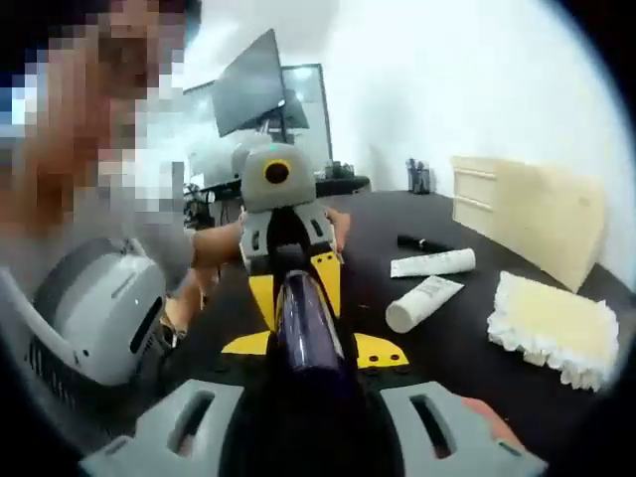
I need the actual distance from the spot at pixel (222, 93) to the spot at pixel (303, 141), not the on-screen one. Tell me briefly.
roughly 173.5 cm
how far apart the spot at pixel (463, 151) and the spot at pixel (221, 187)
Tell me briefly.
My estimate is 86.1 cm.
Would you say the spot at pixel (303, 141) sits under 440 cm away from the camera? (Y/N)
Y
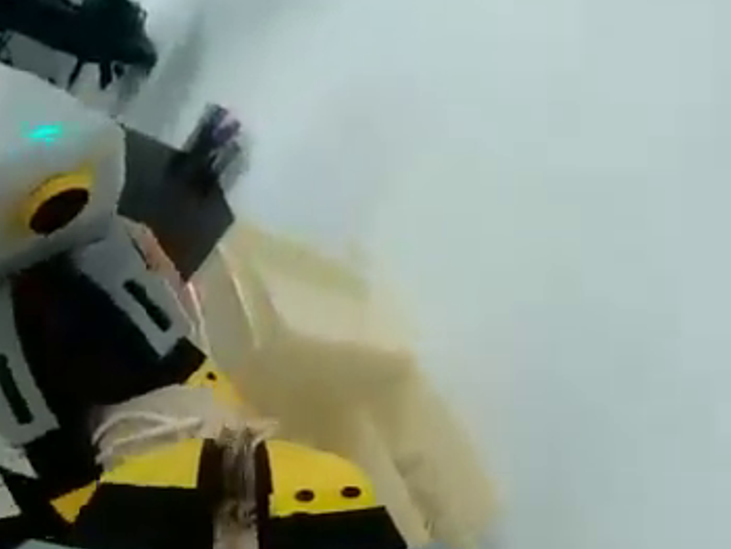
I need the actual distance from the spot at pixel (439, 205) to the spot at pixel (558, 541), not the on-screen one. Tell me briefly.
roughly 40.5 cm
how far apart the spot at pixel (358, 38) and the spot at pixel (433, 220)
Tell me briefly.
My estimate is 36.2 cm.
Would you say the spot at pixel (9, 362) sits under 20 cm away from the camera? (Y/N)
Y
